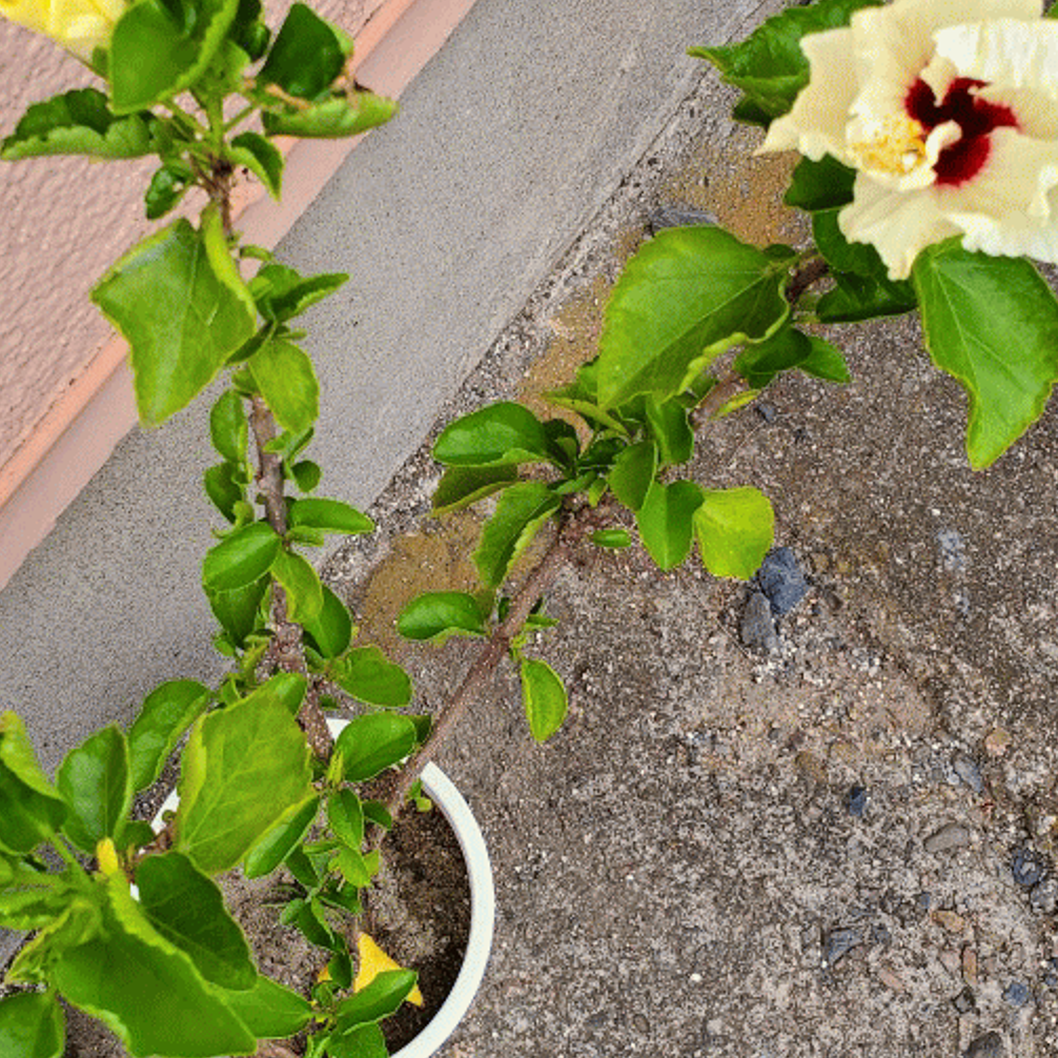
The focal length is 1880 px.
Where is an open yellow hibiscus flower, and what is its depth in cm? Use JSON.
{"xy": [995, 110], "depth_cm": 57.2}
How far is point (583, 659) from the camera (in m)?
1.257
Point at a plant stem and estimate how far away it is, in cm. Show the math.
Location: (497, 646)
Edge pixels: (388, 810), (583, 514)
Size in the image = sqrt((583 - 388)^2 + (810 - 514)^2) = 354 px
Physical size: about 16.9 cm
Depth = focal length * physical size / size in the image = 1880 * 16.9 / 354 = 89.8 cm
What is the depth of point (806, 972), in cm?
121.0
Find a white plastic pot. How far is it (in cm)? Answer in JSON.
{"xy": [446, 1008], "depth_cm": 105.5}
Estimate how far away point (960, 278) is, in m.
0.615
